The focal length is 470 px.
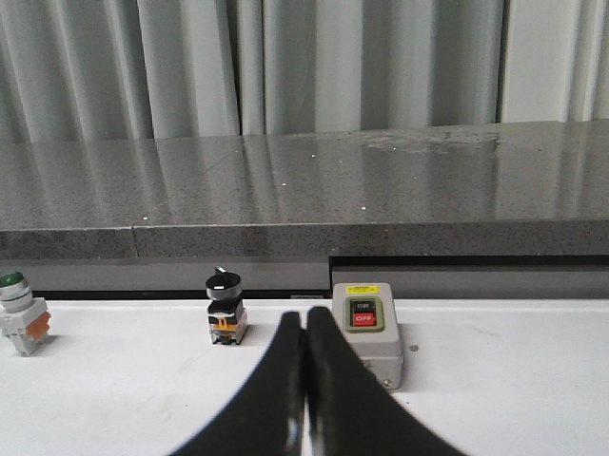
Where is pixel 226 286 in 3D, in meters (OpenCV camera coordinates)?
(-0.072, 0.067, 0.454)

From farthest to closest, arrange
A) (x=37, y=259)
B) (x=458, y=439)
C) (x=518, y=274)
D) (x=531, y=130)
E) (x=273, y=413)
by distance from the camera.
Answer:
(x=531, y=130) → (x=37, y=259) → (x=518, y=274) → (x=458, y=439) → (x=273, y=413)

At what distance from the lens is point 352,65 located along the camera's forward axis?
1.079 meters

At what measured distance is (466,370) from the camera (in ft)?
1.346

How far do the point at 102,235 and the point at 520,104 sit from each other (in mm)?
912

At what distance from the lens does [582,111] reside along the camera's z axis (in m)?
1.017

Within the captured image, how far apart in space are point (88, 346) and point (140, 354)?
0.204 ft

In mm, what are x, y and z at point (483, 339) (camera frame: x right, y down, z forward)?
(174, 117, 449)

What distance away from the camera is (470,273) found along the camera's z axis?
1.698 ft

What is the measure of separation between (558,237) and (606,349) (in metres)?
0.112

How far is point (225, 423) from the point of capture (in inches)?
2.69

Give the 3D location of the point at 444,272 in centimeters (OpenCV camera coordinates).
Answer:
(15.9, 6.1, 52.1)

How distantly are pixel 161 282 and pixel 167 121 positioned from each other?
68.8 cm

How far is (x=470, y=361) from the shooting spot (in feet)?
1.378

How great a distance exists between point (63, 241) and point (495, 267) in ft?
1.608

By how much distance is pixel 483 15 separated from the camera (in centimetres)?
100.7

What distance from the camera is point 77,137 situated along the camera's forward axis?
49.59 inches

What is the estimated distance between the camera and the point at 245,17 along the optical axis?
3.413ft

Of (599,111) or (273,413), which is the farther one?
(599,111)

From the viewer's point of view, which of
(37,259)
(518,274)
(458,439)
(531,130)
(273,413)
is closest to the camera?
(273,413)

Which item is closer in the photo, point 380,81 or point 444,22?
point 444,22

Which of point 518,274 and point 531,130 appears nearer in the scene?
point 518,274

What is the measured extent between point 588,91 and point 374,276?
2.526 ft
